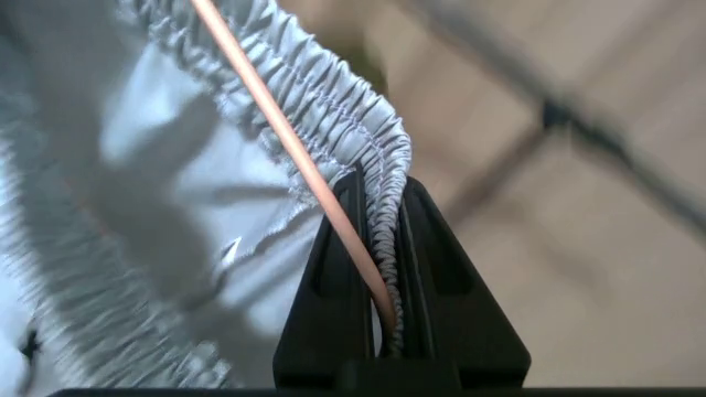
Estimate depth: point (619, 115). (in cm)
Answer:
About 57.2 cm
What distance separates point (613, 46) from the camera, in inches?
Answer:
About 20.2 in
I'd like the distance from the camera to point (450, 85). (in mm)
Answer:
About 616 mm
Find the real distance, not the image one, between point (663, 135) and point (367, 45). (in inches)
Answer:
About 19.9 in
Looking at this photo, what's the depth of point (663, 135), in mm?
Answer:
About 571 mm
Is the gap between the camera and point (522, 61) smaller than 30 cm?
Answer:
No
